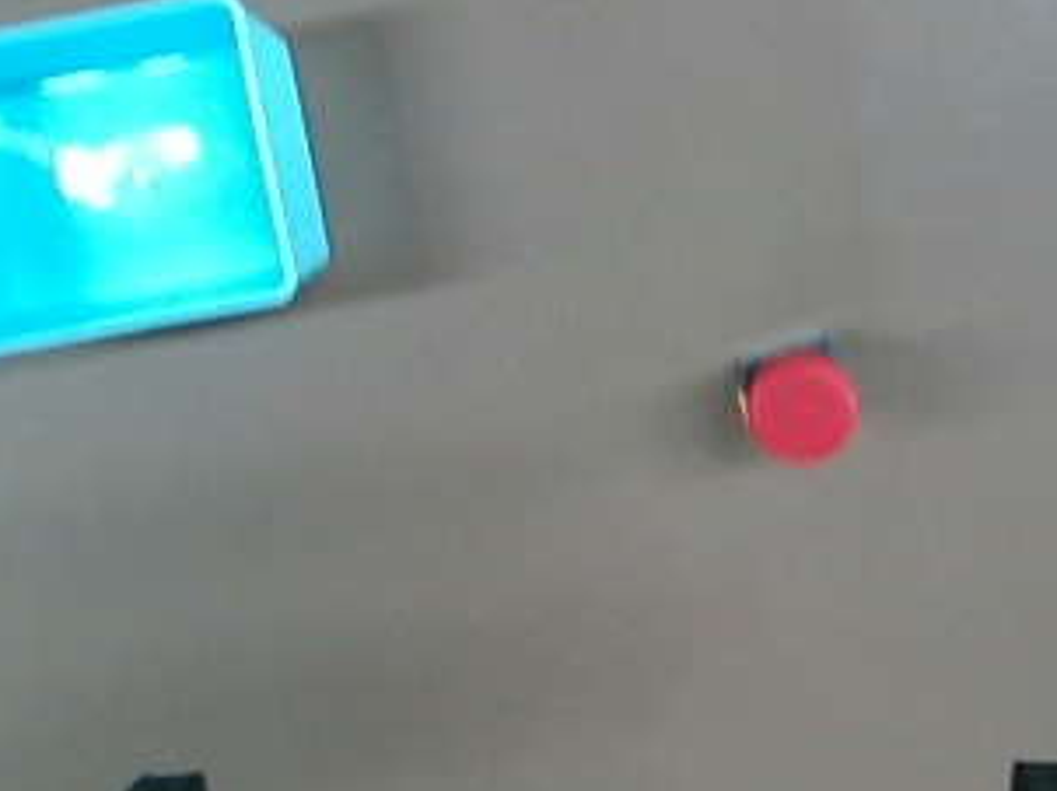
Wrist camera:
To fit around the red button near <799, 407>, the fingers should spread 4.0 cm.
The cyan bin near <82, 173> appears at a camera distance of 54.2 cm.
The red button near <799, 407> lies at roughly 47.3 cm from the camera.
